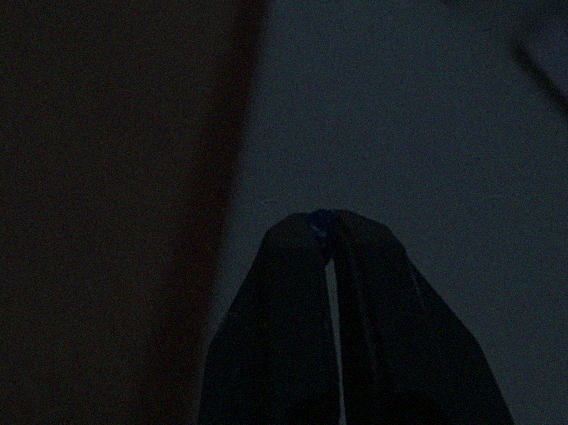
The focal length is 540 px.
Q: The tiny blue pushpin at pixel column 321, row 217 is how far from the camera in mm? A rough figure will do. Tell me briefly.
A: 97 mm.
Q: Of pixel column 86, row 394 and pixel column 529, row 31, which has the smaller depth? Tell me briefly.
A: That would be pixel column 86, row 394.
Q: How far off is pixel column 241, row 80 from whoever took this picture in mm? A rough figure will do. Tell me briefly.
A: Approximately 243 mm.
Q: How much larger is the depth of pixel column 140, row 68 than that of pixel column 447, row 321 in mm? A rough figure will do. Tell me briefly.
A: Close to 141 mm.
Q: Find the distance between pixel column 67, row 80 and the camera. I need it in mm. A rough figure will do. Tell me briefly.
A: Close to 188 mm.
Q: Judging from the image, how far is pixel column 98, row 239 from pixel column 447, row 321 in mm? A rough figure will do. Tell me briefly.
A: About 127 mm.
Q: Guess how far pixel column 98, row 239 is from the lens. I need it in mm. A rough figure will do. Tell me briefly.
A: Its depth is about 169 mm.
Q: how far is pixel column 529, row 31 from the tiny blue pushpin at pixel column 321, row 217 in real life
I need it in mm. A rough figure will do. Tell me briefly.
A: The distance is about 506 mm.
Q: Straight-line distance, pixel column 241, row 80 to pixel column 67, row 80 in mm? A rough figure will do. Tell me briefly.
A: That's roughly 82 mm.
